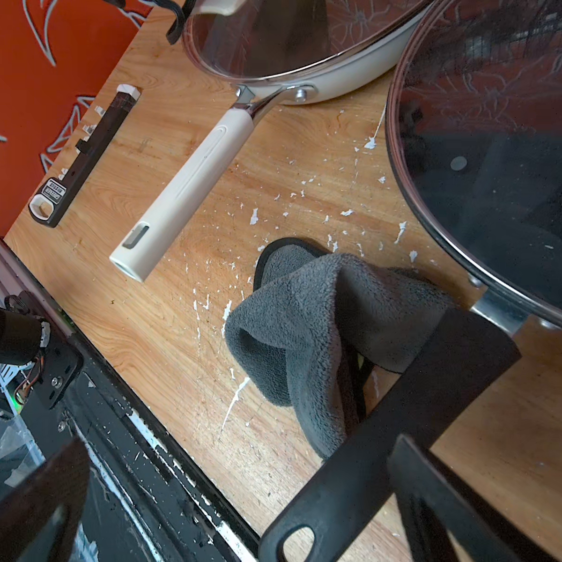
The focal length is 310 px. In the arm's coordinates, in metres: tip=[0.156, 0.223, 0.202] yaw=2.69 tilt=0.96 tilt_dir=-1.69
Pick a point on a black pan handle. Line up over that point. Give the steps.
Black pan handle: pixel (386, 428)
Going straight down, the gripper lands at: (330, 439)
Offset right in the picture ≈ 0.037 m
Offset up in the picture ≈ 0.006 m
Picture right, in the arm's axes = (cos(yaw), sin(yaw)) = (cos(2.69), sin(2.69)) = (-0.900, 0.436)
Picture up, in the arm's axes = (-sin(yaw), cos(yaw)) = (-0.436, -0.900)
Move = offset right × picture right + offset up × picture up = 0.037 × (-0.900, 0.436) + 0.006 × (-0.436, -0.900) = (-0.036, 0.011) m
Goal = tip + move = (0.156, 0.223) + (-0.036, 0.011) = (0.120, 0.234) m
Length of the move = √((-0.036)² + 0.011²) = 0.038 m
Already lined up (within 0.02 m)? 0.038 ≥ 0.02, so no
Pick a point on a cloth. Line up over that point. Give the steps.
Cloth: pixel (313, 321)
Going straight down, the gripper lands at: (330, 439)
Offset right in the picture ≈ 0.007 m (measured parallel to the ground, though from here the point appears left of the landing spot)
Offset up in the picture ≈ 0.058 m
Picture right, in the arm's axes = (cos(yaw), sin(yaw)) = (cos(2.69), sin(2.69)) = (-0.900, 0.436)
Picture up, in the arm's axes = (-sin(yaw), cos(yaw)) = (-0.436, -0.900)
Move = offset right × picture right + offset up × picture up = 0.007 × (-0.900, 0.436) + 0.058 × (-0.436, -0.900) = (-0.032, -0.049) m
Goal = tip + move = (0.156, 0.223) + (-0.032, -0.049) = (0.124, 0.174) m
Length of the move = √((-0.032)² + (-0.049)²) = 0.059 m
Already lined up (within 0.02 m)? 0.059 ≥ 0.02, so no
